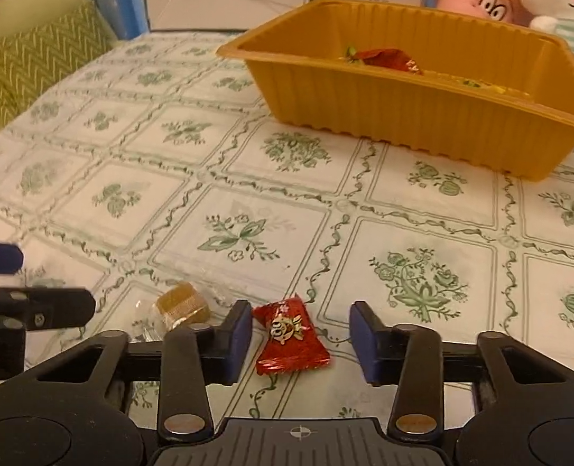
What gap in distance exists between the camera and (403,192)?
24.3 cm

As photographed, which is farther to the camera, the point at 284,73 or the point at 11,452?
the point at 284,73

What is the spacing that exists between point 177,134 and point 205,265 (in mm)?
147

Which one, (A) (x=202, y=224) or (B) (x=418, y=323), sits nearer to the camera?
(B) (x=418, y=323)

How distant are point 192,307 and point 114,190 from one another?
0.133 m

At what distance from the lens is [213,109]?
33.4 cm

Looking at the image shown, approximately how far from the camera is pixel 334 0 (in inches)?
14.85

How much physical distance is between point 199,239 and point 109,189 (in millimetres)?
94

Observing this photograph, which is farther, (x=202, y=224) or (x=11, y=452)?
(x=202, y=224)

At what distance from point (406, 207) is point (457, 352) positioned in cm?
16.0

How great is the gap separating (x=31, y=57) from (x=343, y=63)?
1.107m

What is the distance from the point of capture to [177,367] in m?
0.076

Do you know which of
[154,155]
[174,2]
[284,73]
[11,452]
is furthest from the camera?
[174,2]

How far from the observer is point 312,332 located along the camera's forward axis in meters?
0.164

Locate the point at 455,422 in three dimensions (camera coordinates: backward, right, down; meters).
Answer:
(-0.136, 0.067, 0.077)

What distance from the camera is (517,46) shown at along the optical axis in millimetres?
312

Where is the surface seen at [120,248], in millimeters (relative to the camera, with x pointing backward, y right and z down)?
(-225, -101, 10)

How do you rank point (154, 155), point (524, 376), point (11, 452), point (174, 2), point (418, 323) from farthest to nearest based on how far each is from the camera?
1. point (174, 2)
2. point (154, 155)
3. point (418, 323)
4. point (524, 376)
5. point (11, 452)

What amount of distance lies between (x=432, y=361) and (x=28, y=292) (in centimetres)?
14.8

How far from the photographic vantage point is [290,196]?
0.248 meters

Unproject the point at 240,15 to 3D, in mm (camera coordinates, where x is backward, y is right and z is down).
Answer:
(-484, -67, -298)

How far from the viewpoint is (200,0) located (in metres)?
0.485

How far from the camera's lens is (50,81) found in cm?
94.6
